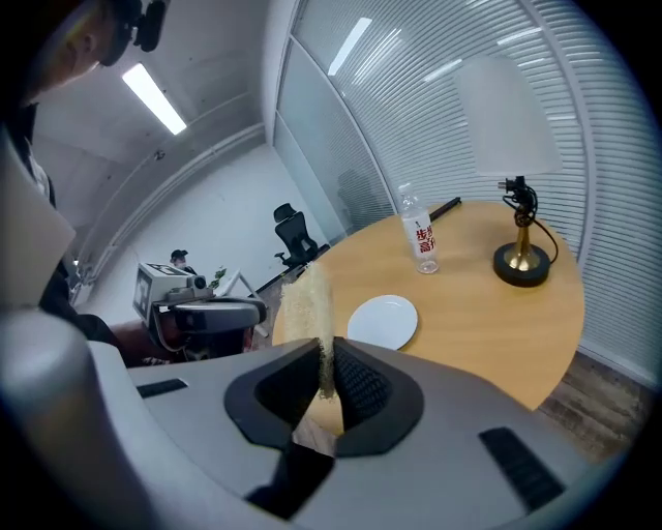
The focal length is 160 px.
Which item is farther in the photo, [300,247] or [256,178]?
[256,178]

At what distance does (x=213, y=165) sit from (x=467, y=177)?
3.864 meters

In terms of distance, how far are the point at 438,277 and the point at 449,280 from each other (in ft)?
0.098

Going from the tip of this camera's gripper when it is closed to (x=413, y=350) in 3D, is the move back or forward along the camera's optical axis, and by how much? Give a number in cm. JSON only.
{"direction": "forward", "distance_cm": 13.2}

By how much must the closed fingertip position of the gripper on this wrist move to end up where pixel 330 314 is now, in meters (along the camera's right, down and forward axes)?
(0.007, -0.015, 0.001)

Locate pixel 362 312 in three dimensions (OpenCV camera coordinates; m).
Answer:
(0.079, 0.126, 0.371)

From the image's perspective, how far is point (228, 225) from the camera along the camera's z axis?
2.749m

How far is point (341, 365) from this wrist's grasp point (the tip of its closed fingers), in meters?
0.026

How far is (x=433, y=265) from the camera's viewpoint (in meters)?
0.357

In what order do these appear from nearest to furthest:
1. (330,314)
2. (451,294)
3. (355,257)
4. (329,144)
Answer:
(330,314), (451,294), (355,257), (329,144)

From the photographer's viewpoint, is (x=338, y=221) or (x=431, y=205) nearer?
(x=431, y=205)

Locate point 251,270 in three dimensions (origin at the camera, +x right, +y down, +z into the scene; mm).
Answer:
(-1645, 198, 3057)

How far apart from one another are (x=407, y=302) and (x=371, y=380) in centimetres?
30.0

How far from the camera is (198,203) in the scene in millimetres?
2459

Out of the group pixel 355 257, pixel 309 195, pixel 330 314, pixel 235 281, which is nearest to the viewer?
pixel 330 314

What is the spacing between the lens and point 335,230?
8.408ft

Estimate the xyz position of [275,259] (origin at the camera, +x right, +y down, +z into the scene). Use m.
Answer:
(-1.164, -0.041, 3.201)

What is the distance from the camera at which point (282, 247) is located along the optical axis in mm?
3206

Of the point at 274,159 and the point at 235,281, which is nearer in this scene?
the point at 235,281

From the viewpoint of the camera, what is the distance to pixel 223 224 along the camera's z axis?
8.911 feet

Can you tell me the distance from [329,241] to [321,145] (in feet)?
6.776

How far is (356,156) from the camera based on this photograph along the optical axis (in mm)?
1099

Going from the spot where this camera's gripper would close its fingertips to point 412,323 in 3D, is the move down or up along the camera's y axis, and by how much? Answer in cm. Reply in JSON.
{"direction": "down", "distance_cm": 6.9}

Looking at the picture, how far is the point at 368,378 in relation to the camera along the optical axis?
6.8cm

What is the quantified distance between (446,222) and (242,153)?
3.662 m

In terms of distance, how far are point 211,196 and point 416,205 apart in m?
3.590

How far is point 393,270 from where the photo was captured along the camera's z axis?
464 millimetres
